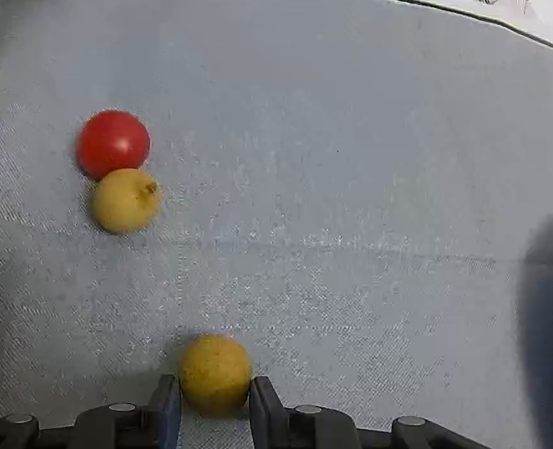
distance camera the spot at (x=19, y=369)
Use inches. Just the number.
6.1

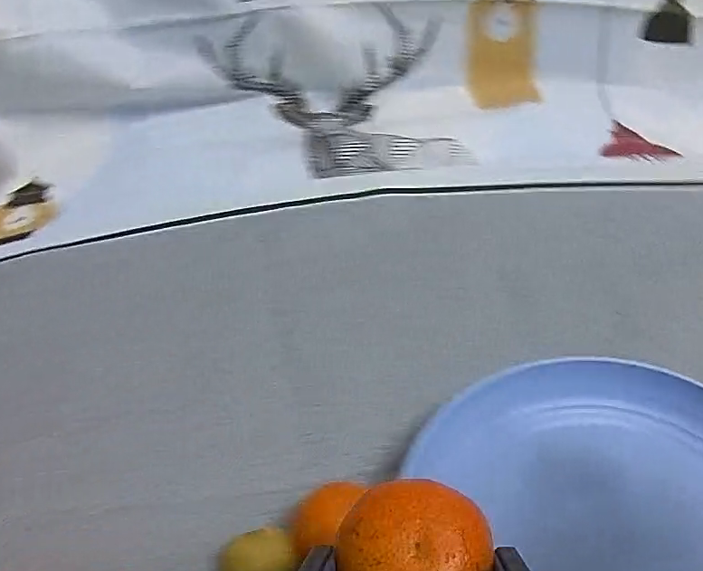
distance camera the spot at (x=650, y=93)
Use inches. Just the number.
22.9

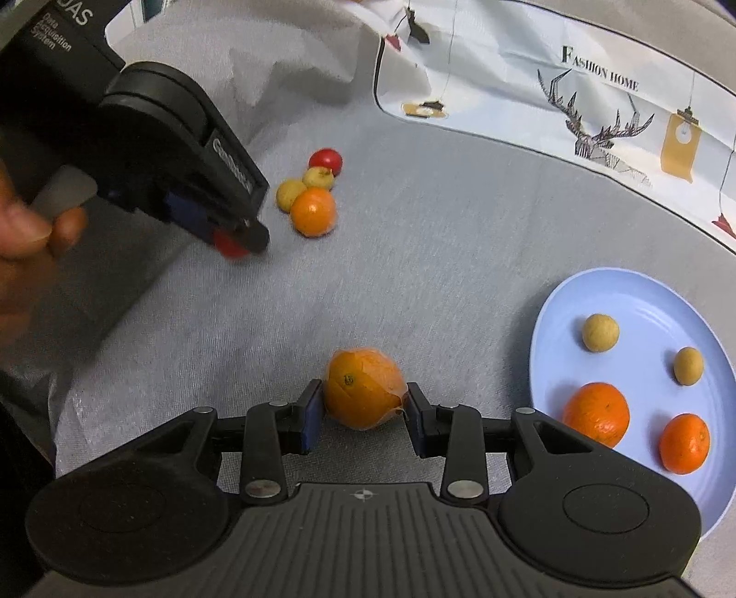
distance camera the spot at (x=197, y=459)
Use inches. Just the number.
2.5

